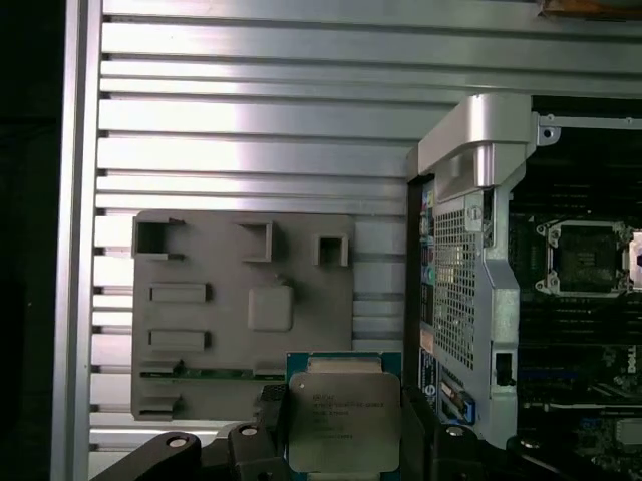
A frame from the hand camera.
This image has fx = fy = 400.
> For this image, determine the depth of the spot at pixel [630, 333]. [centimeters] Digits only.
39.1
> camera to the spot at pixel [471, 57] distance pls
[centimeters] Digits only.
41.4
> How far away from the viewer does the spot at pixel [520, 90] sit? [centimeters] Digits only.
41.6
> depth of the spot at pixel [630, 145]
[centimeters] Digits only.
30.8
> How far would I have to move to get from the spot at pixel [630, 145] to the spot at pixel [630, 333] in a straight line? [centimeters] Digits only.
19.6
